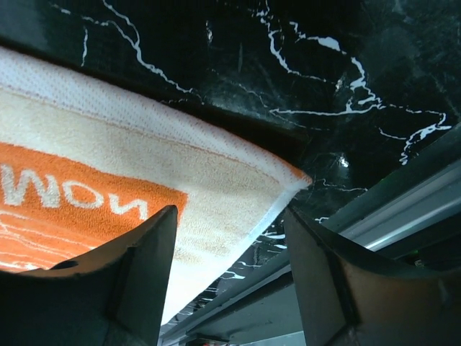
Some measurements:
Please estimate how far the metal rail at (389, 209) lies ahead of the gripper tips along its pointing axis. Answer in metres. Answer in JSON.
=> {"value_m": 0.016}
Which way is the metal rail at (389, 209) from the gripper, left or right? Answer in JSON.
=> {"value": "right"}
